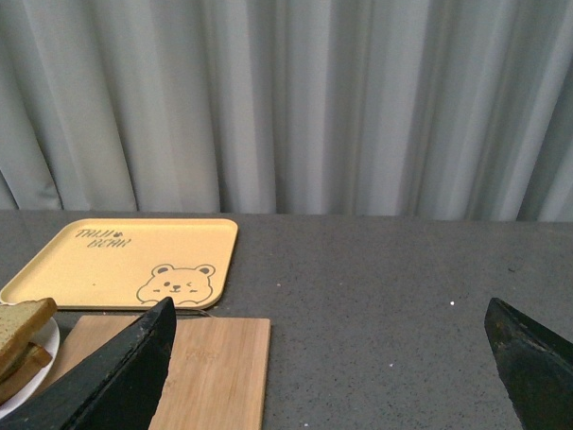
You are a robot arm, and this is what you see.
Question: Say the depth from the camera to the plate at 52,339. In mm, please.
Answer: 421

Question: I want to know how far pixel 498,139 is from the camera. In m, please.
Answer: 0.673

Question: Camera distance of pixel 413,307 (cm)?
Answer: 50.1

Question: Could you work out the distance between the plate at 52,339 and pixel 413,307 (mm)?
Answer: 442

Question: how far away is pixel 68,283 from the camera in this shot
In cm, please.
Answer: 55.2

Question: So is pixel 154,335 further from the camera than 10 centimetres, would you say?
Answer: No

